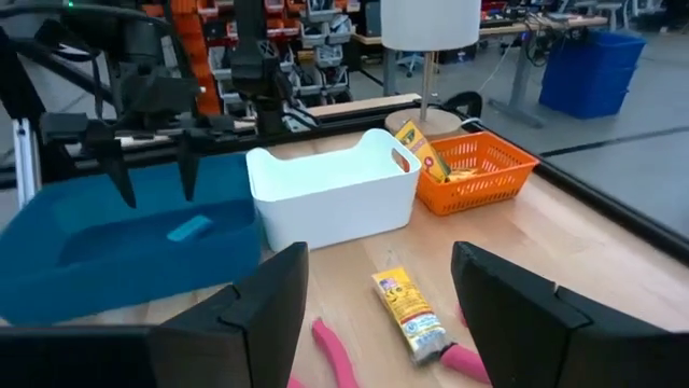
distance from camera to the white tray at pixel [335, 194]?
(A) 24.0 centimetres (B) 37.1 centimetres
B
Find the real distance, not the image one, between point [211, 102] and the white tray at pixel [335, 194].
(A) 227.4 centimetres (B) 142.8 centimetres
A
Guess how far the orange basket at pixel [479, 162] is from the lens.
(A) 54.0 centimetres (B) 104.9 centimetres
A
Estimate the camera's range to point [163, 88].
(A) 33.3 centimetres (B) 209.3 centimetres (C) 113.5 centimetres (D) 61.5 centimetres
A
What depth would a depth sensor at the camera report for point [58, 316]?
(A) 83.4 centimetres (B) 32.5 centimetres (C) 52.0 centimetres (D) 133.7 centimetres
B
